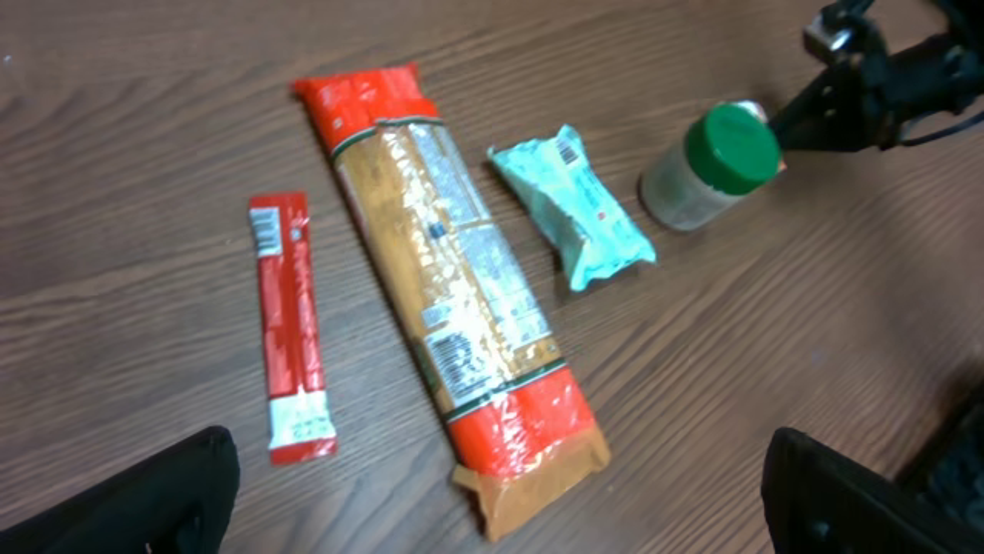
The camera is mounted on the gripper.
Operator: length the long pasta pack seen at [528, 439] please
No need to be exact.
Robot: My estimate is 12 in.
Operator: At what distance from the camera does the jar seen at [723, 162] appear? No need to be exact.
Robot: I'd estimate 14 in.
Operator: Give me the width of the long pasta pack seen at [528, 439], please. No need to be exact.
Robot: 3 in
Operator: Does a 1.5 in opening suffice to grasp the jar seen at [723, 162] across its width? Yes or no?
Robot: no
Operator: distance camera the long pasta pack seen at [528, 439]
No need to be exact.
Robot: Depth: 11 in.
